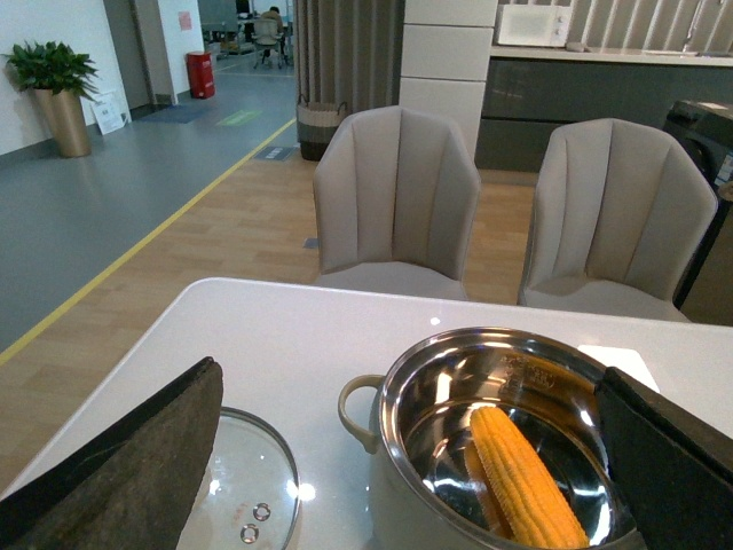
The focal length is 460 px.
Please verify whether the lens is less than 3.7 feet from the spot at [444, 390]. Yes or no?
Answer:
Yes
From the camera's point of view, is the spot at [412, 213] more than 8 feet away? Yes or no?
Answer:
No
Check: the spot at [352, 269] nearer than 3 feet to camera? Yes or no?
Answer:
No
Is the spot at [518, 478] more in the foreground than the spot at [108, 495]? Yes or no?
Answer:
No
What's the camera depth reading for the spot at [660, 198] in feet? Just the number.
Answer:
4.2
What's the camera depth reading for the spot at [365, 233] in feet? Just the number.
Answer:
4.8
